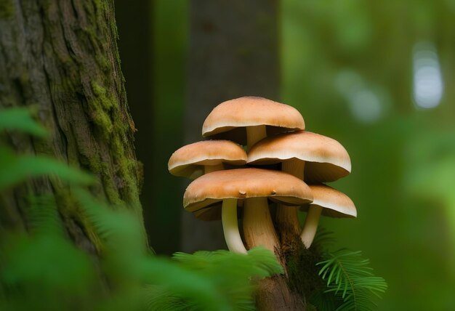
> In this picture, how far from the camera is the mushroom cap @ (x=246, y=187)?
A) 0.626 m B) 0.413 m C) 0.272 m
B)
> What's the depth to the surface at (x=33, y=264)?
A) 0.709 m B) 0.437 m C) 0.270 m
C)
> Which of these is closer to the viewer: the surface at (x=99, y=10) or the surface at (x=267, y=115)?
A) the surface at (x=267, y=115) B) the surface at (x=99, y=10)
B)
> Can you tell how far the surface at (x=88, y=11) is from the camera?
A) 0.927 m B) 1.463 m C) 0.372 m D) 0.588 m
C)
